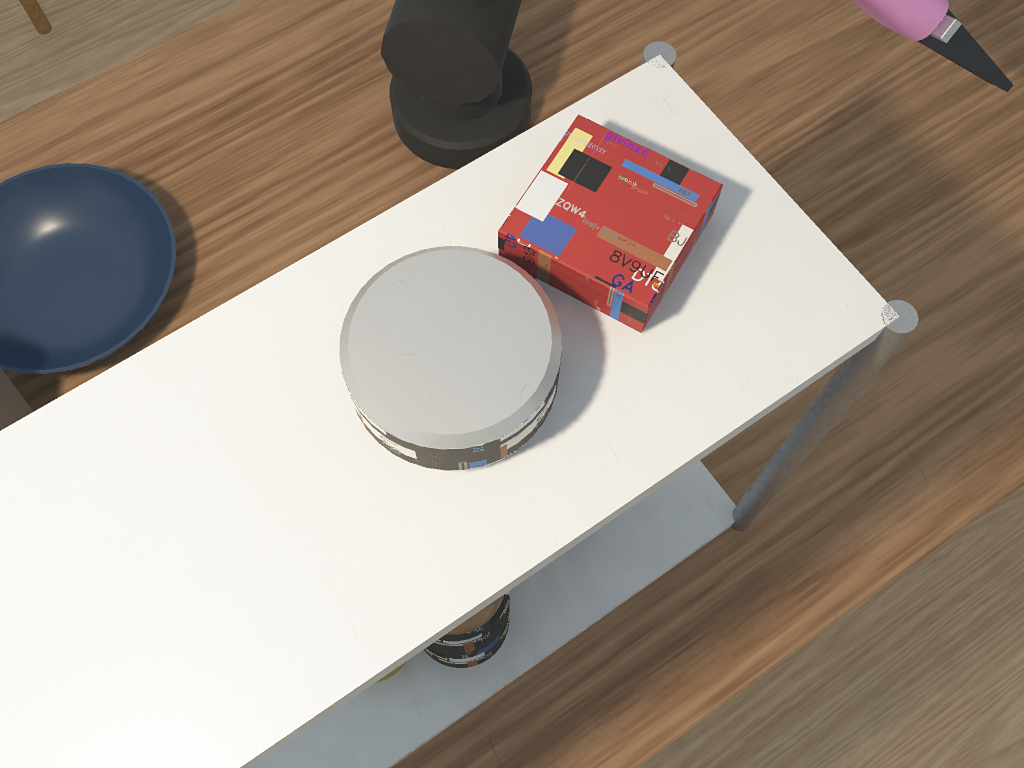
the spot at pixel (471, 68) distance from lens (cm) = 74.5
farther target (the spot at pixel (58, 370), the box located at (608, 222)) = spot at pixel (58, 370)
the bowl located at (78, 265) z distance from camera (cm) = 81.4
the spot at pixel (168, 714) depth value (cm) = 37.9
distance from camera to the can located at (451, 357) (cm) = 39.5
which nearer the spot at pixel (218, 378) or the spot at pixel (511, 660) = spot at pixel (218, 378)
